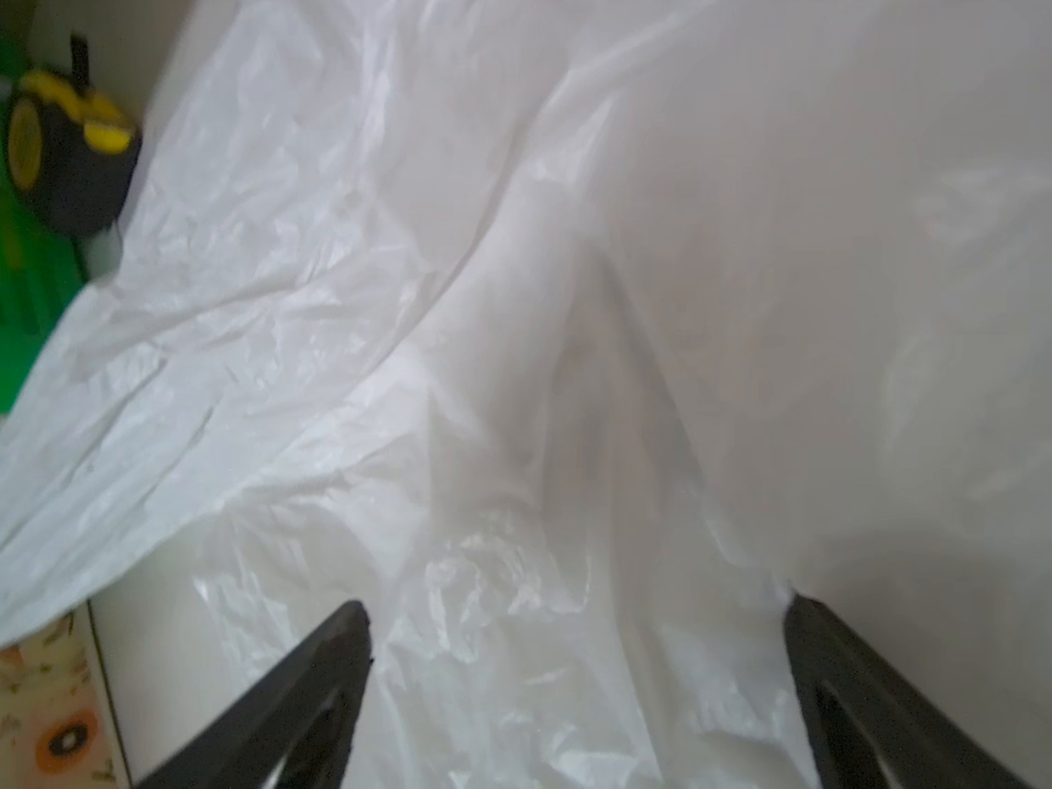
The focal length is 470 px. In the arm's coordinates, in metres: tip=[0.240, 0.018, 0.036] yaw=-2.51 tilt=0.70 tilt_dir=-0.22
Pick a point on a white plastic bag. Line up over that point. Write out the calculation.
White plastic bag: at (557, 274)
Spot straight below the gripper: (619, 586)
Gap right in the image ≈ -0.012 m
Gap up in the image ≈ 0.072 m
Image right, in the arm's axes = (cos(yaw), sin(yaw)) = (cos(-2.51), sin(-2.51)) = (-0.807, -0.590)
Image up, in the arm's axes = (-sin(yaw), cos(yaw)) = (0.590, -0.807)
Move = gap right · image right + gap up · image up = -0.012 · (-0.807, -0.590) + 0.072 · (0.590, -0.807) = (0.052, -0.051) m
Target = tip + move = (0.240, 0.018) + (0.052, -0.051) = (0.292, -0.033) m
Length of the move = √(0.052² + (-0.051)²) = 0.073 m
Lined up before moving (within 0.02 m)? 0.073 ≥ 0.02, so no
